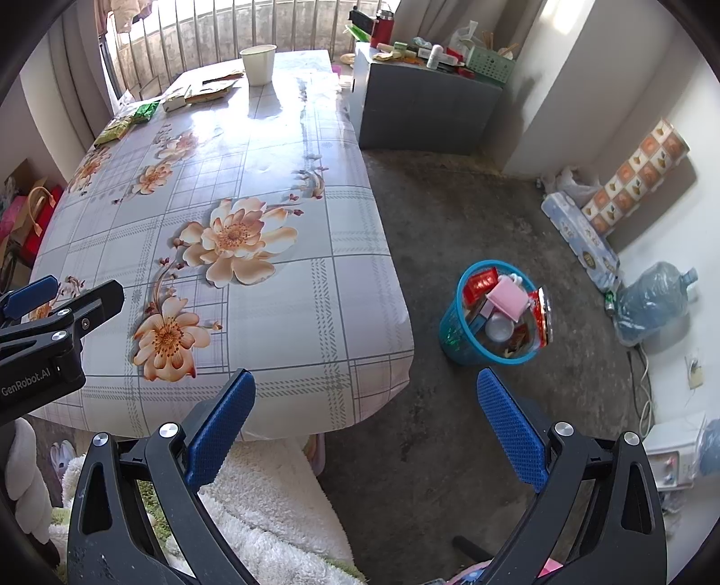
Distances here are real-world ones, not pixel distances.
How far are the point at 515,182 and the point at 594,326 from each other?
0.76m

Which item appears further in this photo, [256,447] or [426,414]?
[426,414]

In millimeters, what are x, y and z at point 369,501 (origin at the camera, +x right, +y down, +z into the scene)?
(7, 510, 549)

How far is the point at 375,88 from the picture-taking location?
0.78m

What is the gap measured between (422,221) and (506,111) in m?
0.74

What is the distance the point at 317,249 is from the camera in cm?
25.6

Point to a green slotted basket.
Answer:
(491, 65)

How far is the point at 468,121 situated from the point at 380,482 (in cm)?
130.3

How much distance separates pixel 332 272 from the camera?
0.25m

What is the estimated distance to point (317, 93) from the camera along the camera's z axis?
406 millimetres

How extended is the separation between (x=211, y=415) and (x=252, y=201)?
0.26 meters

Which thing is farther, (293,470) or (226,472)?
(293,470)

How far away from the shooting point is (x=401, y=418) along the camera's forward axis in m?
0.65

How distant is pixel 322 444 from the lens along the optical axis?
59.3 cm

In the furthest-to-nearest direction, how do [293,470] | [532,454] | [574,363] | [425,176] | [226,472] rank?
[425,176], [574,363], [293,470], [226,472], [532,454]

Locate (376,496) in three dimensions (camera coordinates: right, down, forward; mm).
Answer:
(25, 498, 558)

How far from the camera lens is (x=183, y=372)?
0.634 ft

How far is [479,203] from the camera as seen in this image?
3.288 feet
